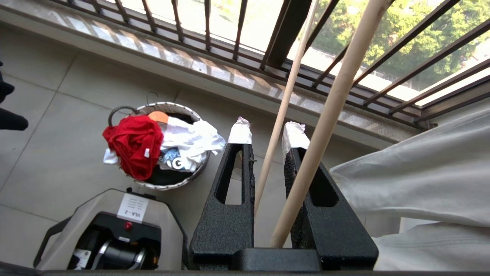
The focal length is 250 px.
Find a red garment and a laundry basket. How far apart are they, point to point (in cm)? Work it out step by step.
Red garment: pixel (133, 145), depth ~ 90.9 cm
Laundry basket: pixel (168, 184), depth ~ 97.1 cm
Difference across the image ~ 18.9 cm
Depth difference = 97.1 - 90.9 = 6.2 cm
Distance = sqrt(difference across the image**2 + depth difference**2) = sqrt(18.9**2 + 6.2**2) = 19.9 cm
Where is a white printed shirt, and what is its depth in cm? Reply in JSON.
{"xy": [188, 142], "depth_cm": 97.5}
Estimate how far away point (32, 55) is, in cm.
132.8
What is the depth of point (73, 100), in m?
1.31
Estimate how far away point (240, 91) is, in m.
1.18
